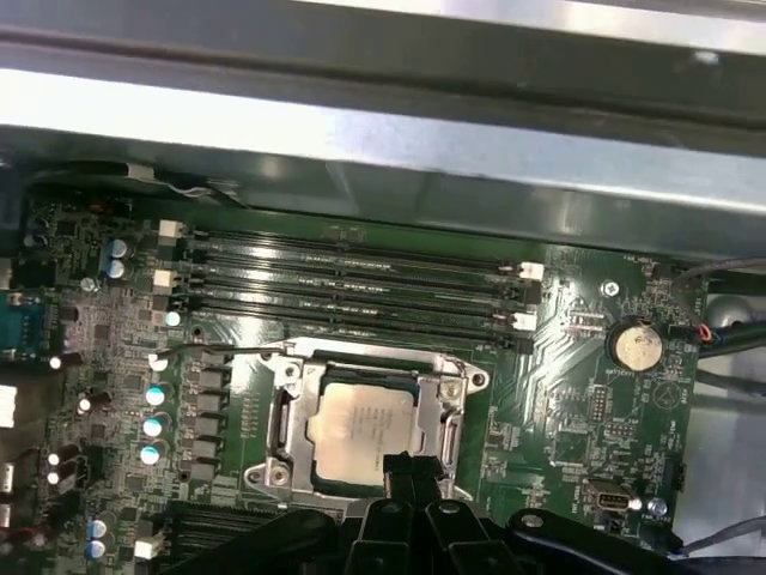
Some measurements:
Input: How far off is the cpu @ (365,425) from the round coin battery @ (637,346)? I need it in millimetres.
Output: 123
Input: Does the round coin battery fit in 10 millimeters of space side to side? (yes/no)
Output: no
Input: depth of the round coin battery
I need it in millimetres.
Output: 205
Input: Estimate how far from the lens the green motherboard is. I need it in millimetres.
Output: 213
